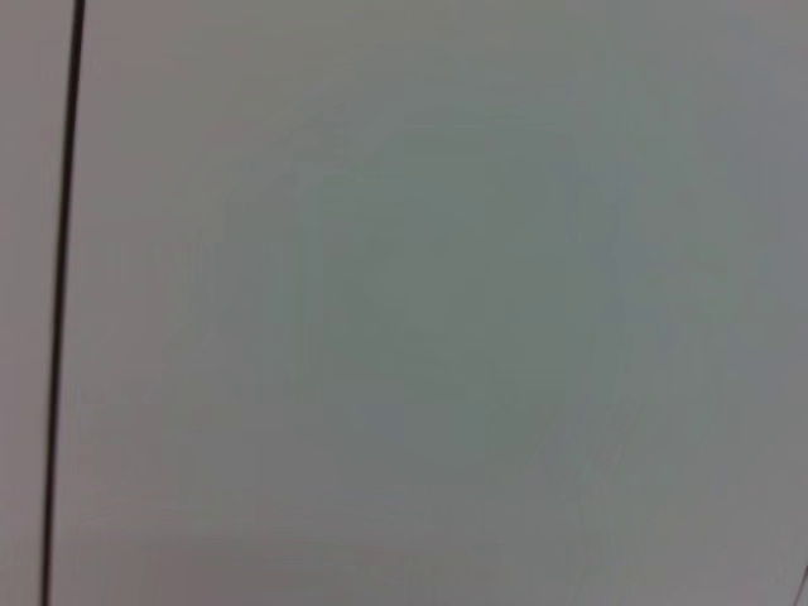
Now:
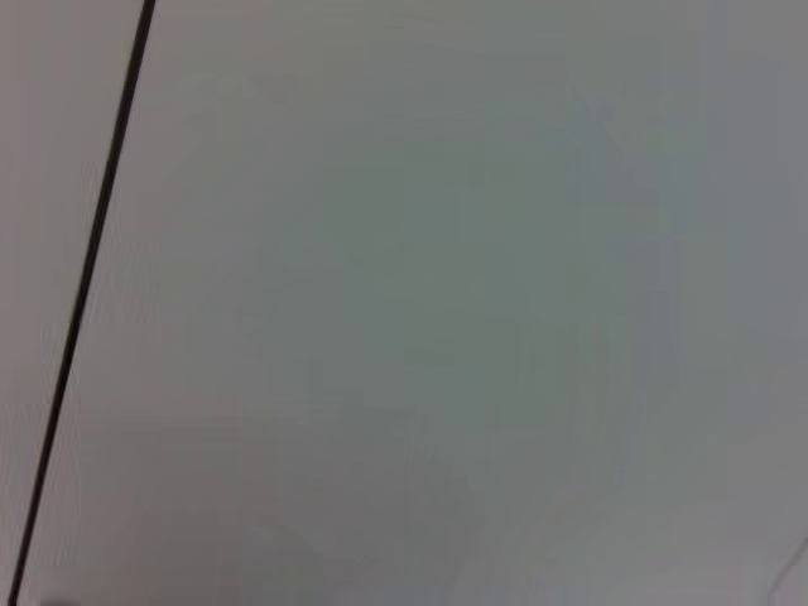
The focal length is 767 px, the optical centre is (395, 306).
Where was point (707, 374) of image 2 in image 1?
[668, 445]
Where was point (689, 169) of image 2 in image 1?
[596, 266]
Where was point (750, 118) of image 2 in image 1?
[641, 210]
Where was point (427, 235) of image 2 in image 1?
[364, 377]
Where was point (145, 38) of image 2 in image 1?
[69, 264]
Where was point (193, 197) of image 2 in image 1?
[138, 391]
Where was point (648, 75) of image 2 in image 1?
[534, 195]
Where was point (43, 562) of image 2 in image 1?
out of view
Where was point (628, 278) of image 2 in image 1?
[565, 374]
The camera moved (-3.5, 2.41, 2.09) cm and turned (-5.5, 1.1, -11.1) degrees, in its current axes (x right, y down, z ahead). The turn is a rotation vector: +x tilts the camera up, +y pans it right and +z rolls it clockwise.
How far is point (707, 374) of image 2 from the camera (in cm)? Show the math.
Same point in image 1: (668, 445)
Lens distortion: small
Without the rotation = (668, 445) rotated by (5.5, -1.1, 11.1) degrees = (623, 417)
Disparity in x = 623 - 707 = -84 px
Pixels from centre = 623 - 395 = 228 px
Depth = (focal length * move right - pixels from centre * move ahead) / disparity = (767 * (-3.5) - 228 * 2.09) / (-84) = (-2684.5 - 476.52) / (-84) = -3161.02 / (-84) = 37.6 cm
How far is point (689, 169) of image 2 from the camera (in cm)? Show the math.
Same point in image 1: (596, 266)
Lens distortion: small
Without the rotation = (596, 266) rotated by (5.5, -1.1, 11.1) degrees = (593, 231)
Disparity in x = 593 - 689 = -96 px
Pixels from centre = 593 - 395 = 198 px
Depth = (focal length * move right - pixels from centre * move ahead) / disparity = (767 * (-3.5) - 198 * 2.09) / (-96) = (-2684.5 - 413.82) / (-96) = -3098.32 / (-96) = 32.3 cm
